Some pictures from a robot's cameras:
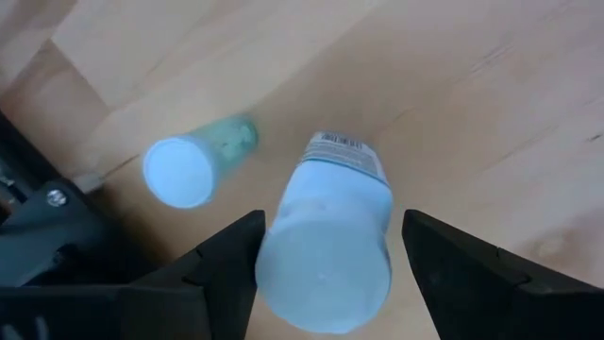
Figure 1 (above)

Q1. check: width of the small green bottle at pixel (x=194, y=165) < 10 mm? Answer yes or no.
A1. no

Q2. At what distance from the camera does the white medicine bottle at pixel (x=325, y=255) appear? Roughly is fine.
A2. The camera's distance to the white medicine bottle at pixel (x=325, y=255) comes out to 83 mm.

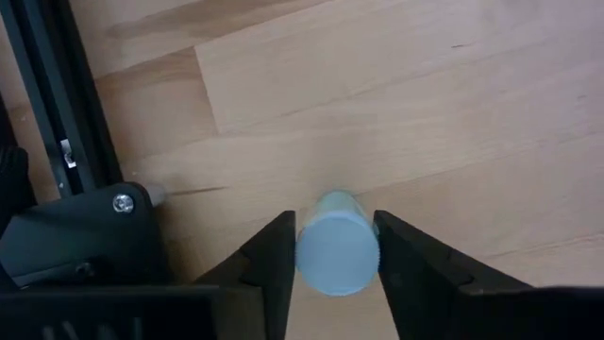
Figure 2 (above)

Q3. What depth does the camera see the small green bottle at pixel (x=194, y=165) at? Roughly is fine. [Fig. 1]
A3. The z-distance from the camera to the small green bottle at pixel (x=194, y=165) is 106 mm.

